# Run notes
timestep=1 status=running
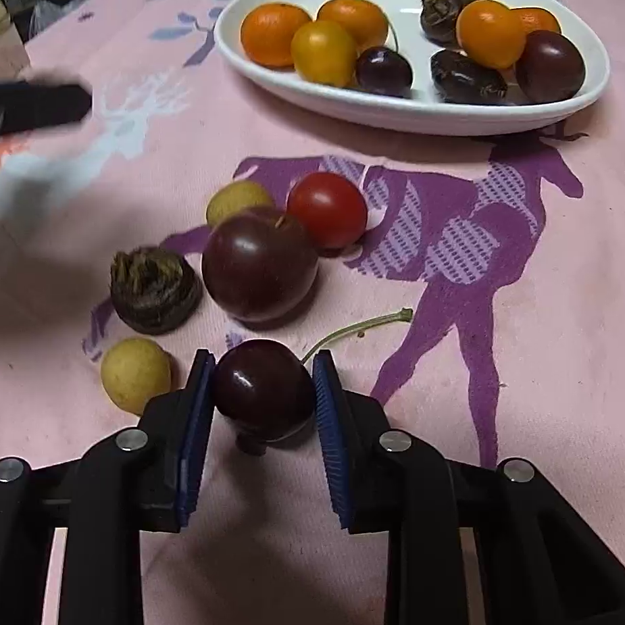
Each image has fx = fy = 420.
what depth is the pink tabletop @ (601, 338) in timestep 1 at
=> 11.1 cm
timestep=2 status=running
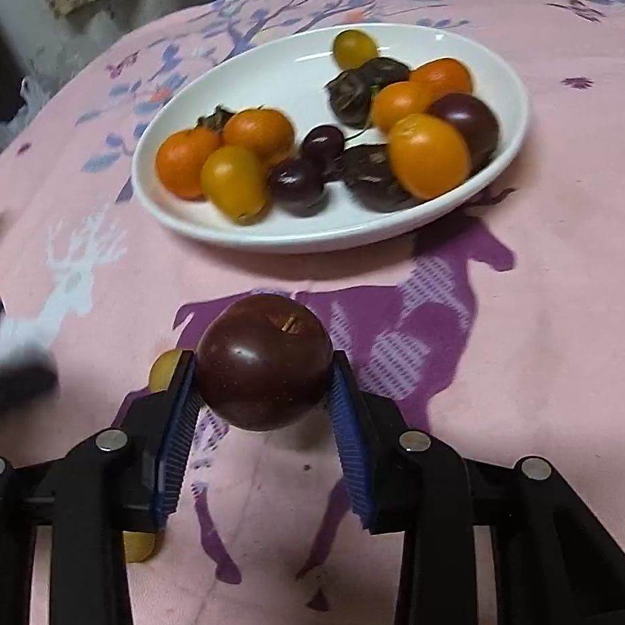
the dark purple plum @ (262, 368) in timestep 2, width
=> 4.0 cm
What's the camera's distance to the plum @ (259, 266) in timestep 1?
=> 12.7 cm
